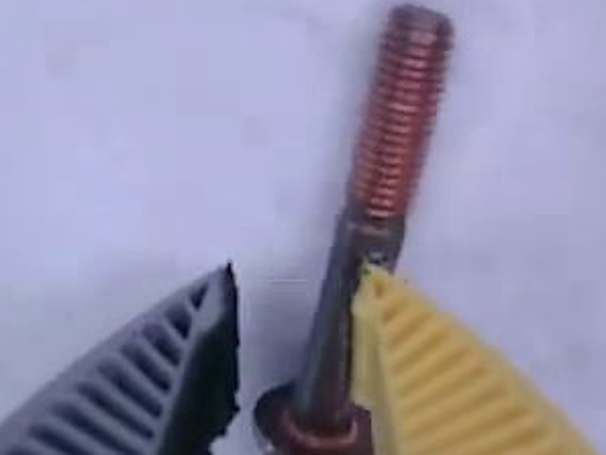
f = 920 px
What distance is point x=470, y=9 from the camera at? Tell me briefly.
Point x=470, y=9 sits 126 mm from the camera.
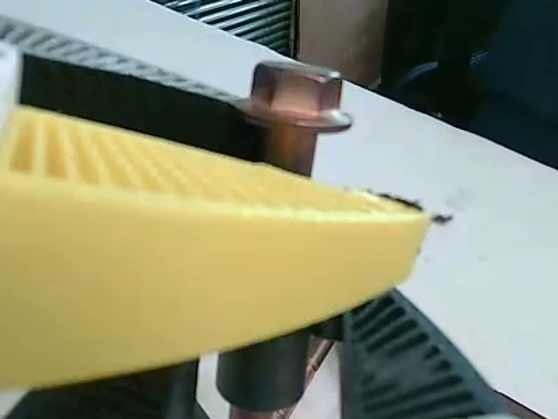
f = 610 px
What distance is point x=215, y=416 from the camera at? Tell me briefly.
Point x=215, y=416 sits 255 mm from the camera.
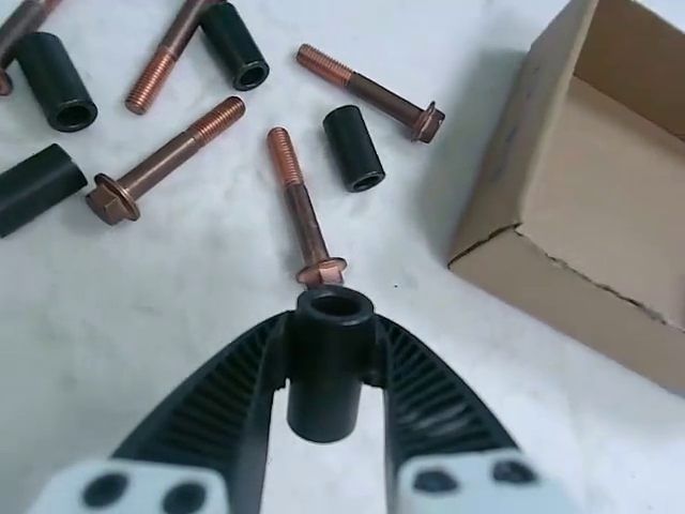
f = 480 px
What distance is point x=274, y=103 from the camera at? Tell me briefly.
Point x=274, y=103 sits 222 mm from the camera.
